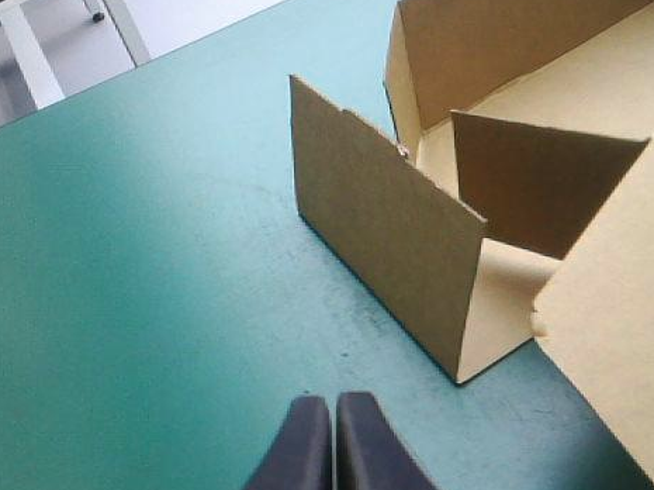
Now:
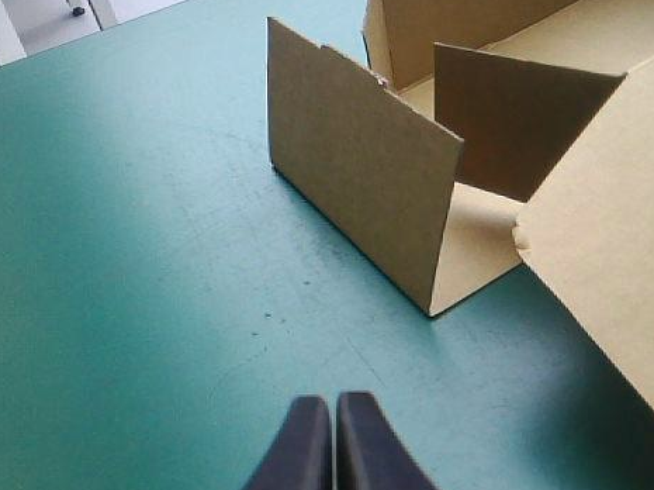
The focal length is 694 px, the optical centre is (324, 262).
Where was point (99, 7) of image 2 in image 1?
[119, 20]
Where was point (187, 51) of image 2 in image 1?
[214, 93]
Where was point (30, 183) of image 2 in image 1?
[67, 238]
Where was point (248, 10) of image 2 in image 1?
[274, 45]
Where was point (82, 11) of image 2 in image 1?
[102, 17]
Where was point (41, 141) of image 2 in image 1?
[75, 193]
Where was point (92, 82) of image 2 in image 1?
[122, 128]
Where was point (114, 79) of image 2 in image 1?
[143, 125]
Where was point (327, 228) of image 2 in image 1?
[359, 286]
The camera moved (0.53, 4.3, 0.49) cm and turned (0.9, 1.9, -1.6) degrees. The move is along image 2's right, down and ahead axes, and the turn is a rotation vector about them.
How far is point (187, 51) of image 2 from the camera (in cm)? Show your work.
In image 1: (214, 93)
Lens distortion: small
Corrected for the turn = (214, 93) rotated by (-0.9, -1.9, 1.6) degrees = (195, 100)
Disparity in y = 100 − 51 = 49 px
Pixels from centre = 100 − 262 = -162 px
Depth = (focal length × move down − pixels from centre × move ahead) ÷ disparity = (694 × 4.3 − (-162) × 0.49) ÷ 49 = (2984.2 − (-79.38)) ÷ 49 = 3063.58 ÷ 49 = 62.5 cm
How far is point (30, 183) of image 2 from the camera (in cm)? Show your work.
In image 1: (67, 238)
Lens distortion: small
Corrected for the turn = (67, 238) rotated by (-0.9, -1.9, 1.6) degrees = (41, 241)
Disparity in y = 241 − 183 = 58 px
Pixels from centre = 241 − 262 = -21 px
Depth = (focal length × move down − pixels from centre × move ahead) ÷ disparity = (694 × 4.3 − (-21) × 0.49) ÷ 58 = (2984.2 − (-10.29)) ÷ 58 = 2994.49 ÷ 58 = 51.6 cm
